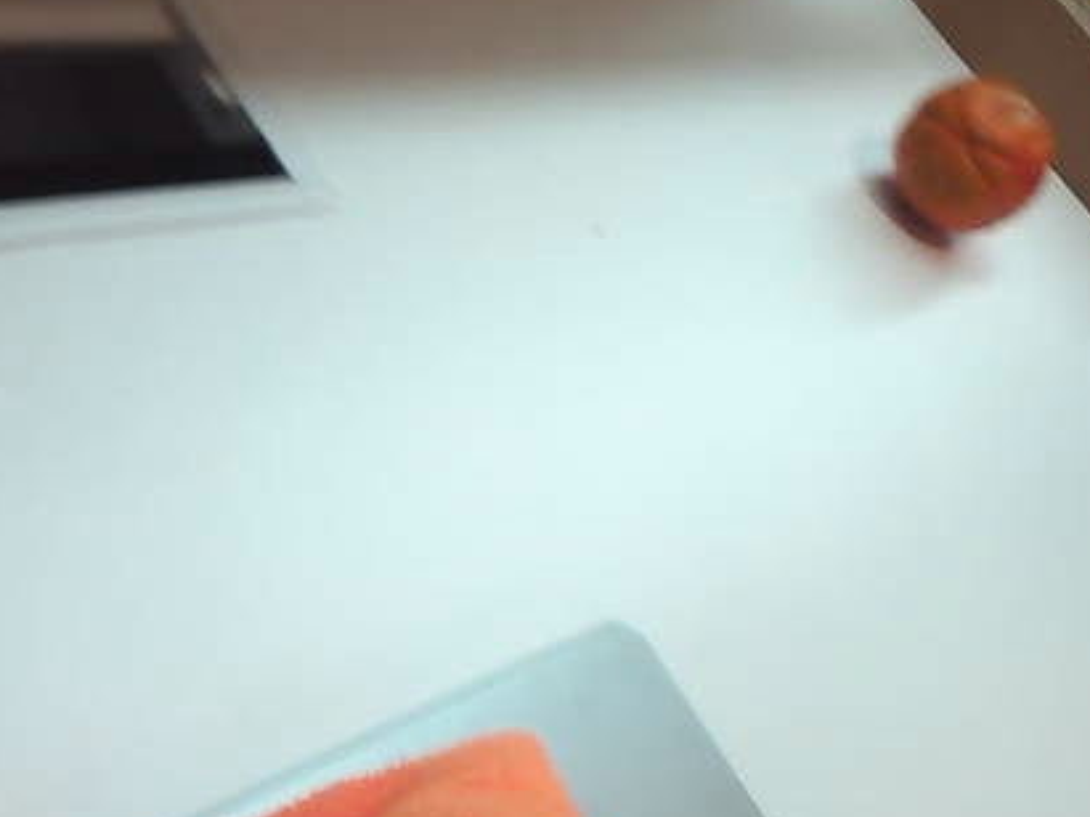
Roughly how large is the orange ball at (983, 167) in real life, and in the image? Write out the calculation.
True size ≈ 7.3 cm
Opposite edges: (920, 104), (1023, 207)
Apparent size = √((1023 − 920)² + (207 − 104)²) = 146 px
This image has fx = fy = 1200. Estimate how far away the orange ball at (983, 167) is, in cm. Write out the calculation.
Distance from the camera = focal length × true size / apparent size = 1200 × 7.3 / 146 = 60.0 cm
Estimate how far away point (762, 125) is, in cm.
60.9
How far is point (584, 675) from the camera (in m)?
0.338
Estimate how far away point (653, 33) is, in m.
0.606
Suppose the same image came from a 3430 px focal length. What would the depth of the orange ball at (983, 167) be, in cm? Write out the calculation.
Distance from the camera = focal length × true size / apparent size = 3430 × 7.3 / 146 = 171.5 cm
